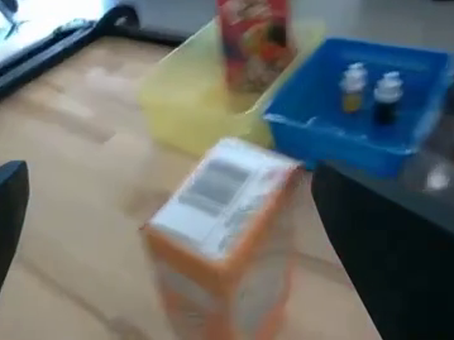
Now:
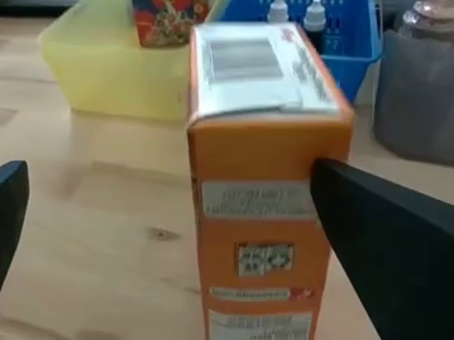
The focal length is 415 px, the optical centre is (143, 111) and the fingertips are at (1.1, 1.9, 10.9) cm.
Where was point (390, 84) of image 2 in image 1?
[428, 178]
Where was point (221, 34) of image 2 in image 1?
[226, 155]
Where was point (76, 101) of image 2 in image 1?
[156, 135]
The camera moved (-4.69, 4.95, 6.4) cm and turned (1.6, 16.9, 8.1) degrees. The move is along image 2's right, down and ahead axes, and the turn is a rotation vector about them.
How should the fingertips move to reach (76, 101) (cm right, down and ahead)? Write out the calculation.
In image 1: (156, 135)
Lens distortion: small
With the camera's turn undone = (156, 135) rotated by (-1.6, -16.9, -8.1) degrees = (36, 154)
Disparity in y = 154 - 101 = 53 px
Pixels from centre = 154 - 111 = 43 px
Depth = (focal length * move down - pixels from centre * move ahead) / disparity = (415 * 4.95 - 43 * 6.4) / 53 = (2054.25 - 275.2) / 53 = 1779.05 / 53 = 33.6 cm
Right of the camera = (x - centre x) * depth / focal length = (76 - 143) * 33.6 / 415 = -5.4 cm
Down from the camera = (y - centre y) * depth / focal length = (101 - 111) * 33.6 / 415 = -0.8 cm
Offset = (right, down, depth) - fingertips = (-5.4, -0.8, 33.6) - (1.1, 1.9, 10.9) = (-6.5, -2.7, 22.7) cm
Between the fingers? no
